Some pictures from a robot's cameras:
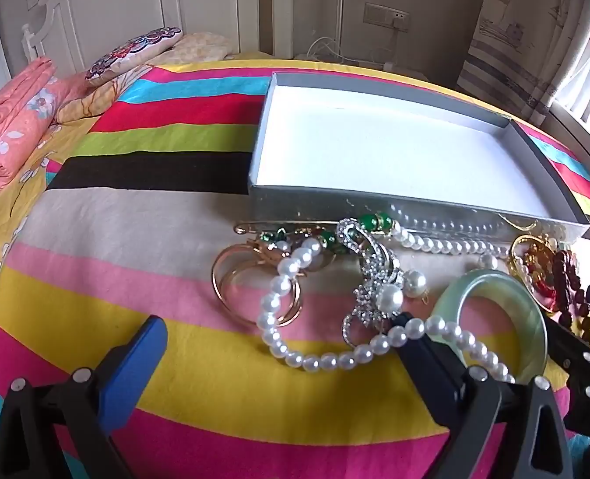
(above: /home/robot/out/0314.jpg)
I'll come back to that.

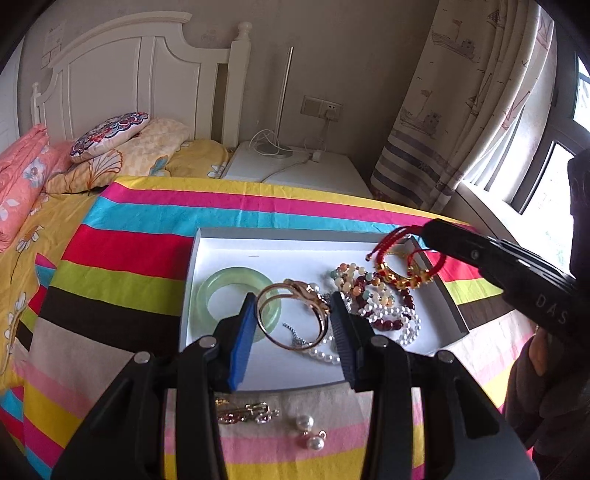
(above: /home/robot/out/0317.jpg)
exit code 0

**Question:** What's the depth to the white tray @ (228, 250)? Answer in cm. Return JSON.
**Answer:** {"value_cm": 25.1}

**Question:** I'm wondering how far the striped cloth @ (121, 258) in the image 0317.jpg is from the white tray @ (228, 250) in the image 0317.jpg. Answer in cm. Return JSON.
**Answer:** {"value_cm": 13.8}

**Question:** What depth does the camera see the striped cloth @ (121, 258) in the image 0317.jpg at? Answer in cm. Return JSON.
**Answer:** {"value_cm": 21.5}

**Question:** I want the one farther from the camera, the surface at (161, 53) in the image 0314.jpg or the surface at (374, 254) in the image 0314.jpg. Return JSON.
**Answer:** {"value": "surface at (161, 53) in the image 0314.jpg"}

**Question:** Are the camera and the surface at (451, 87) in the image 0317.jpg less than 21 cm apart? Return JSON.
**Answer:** {"value": false}

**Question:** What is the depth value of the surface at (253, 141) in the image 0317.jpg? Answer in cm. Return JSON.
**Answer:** {"value_cm": 94.0}

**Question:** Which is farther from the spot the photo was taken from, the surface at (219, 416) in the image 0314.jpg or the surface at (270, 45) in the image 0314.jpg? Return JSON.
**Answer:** {"value": "surface at (270, 45) in the image 0314.jpg"}

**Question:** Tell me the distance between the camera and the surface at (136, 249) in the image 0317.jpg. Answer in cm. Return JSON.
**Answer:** {"value_cm": 23.1}

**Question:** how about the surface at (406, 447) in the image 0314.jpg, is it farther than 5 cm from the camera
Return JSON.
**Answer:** {"value": true}

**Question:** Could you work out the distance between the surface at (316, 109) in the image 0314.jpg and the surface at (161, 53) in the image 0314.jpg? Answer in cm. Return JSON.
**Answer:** {"value_cm": 74.7}

